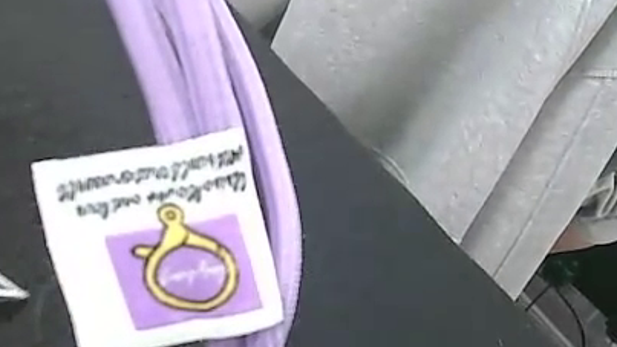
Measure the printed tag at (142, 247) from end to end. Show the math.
Physical span ≈ 3.1 cm
Endpoints: (53, 264), (264, 225)
Span in pixels = sqrt((264 - 53)^2 + (264 - 225)^2) = 215 px
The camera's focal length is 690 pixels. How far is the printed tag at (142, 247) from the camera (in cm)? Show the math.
Depth = focal length * physical span / span in pixels = 690 * 3.1 / 215 = 9.9 cm
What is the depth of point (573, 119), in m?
0.682
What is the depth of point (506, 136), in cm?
68.5
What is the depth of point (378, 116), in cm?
73.9
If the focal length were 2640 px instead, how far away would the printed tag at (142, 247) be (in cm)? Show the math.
Depth = focal length * physical span / span in pixels = 2640 * 3.1 / 215 = 38.1 cm
